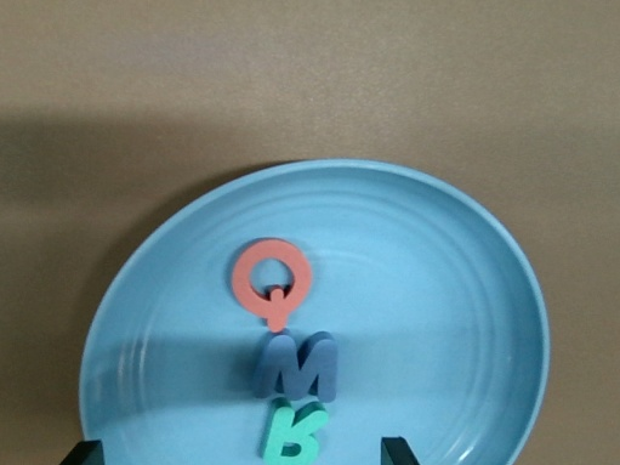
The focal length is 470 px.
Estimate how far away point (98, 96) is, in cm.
17.1
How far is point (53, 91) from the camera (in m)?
0.169
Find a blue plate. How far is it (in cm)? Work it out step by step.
Position in the image: (426, 295)
Opposite edges: (83, 361), (547, 361)
Size in pixels = 547 - 83 = 464 px
Real size ~ 19.1 cm
Depth = focal length * real size / size in pixels = 470 * 19.1 / 464 = 19.3 cm
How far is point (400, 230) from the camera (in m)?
0.194
